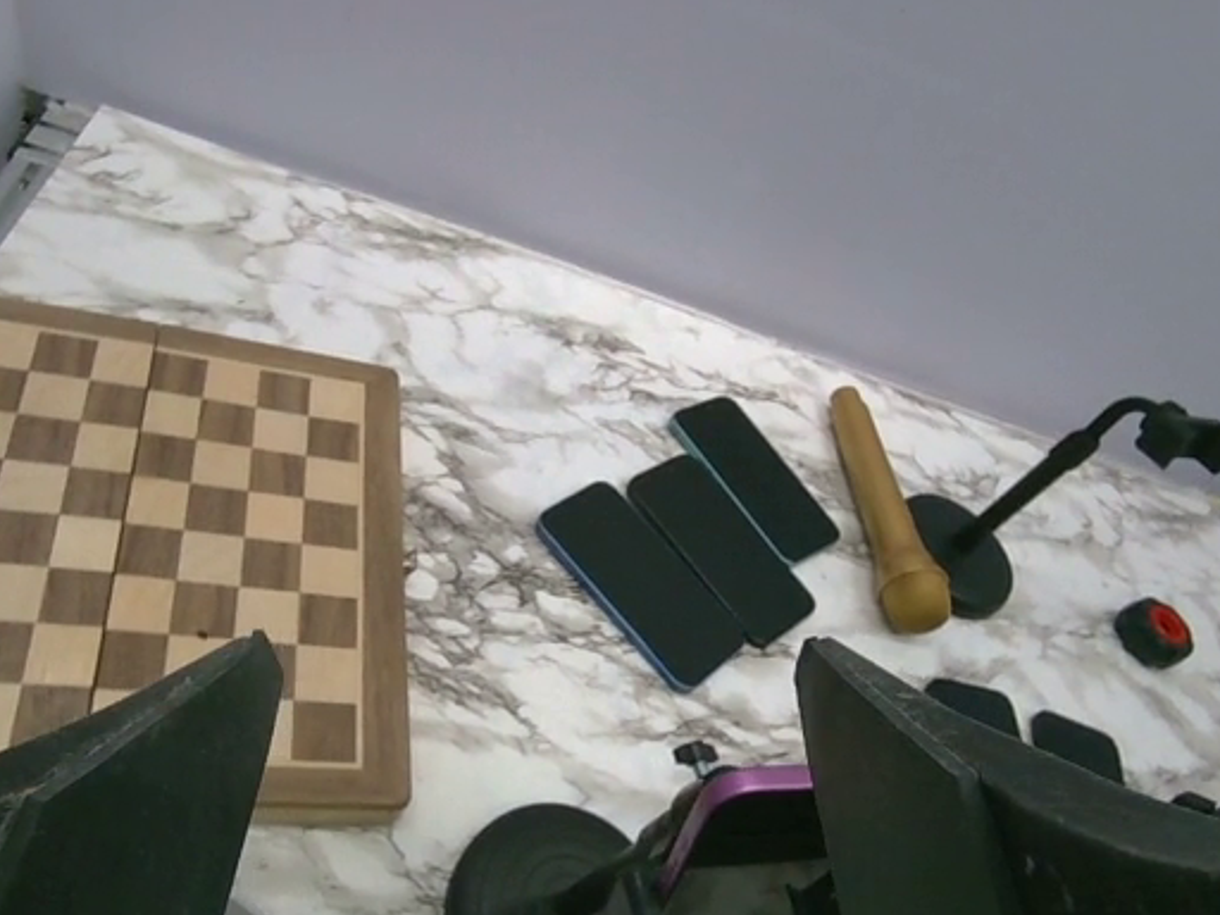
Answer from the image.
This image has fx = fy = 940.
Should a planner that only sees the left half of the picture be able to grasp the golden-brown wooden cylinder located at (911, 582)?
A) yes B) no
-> B
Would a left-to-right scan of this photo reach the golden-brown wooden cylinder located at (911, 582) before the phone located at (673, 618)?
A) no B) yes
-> A
